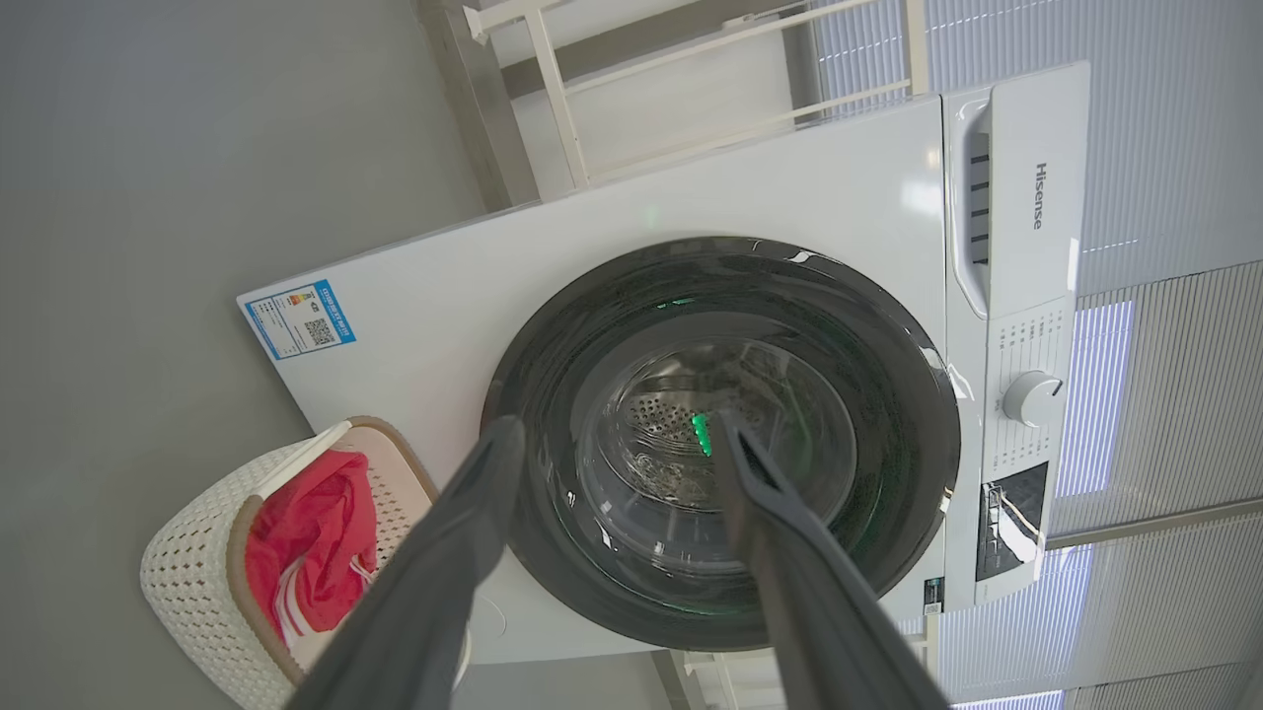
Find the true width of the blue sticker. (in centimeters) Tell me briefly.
To grasp the blue sticker, the gripper must open about 6.3 centimetres.
